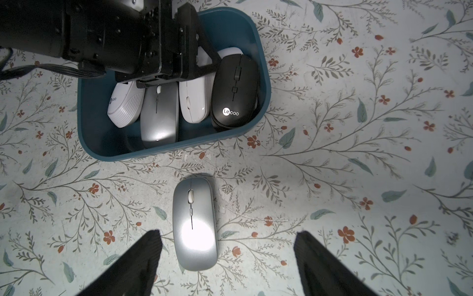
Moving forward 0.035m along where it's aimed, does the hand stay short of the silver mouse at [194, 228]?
yes
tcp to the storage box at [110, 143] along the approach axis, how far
0.153m
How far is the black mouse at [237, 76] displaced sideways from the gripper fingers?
right by 0.007m
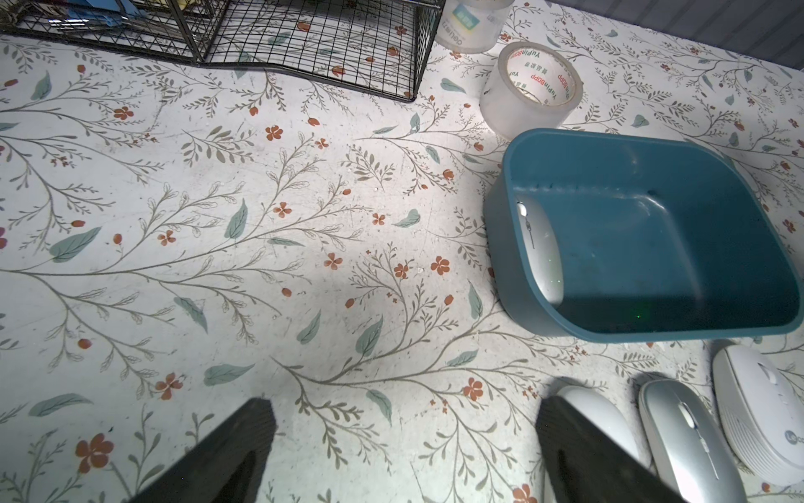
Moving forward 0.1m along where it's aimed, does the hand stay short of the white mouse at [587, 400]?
no
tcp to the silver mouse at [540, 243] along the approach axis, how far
0.149m
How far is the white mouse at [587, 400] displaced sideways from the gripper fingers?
right by 0.140m
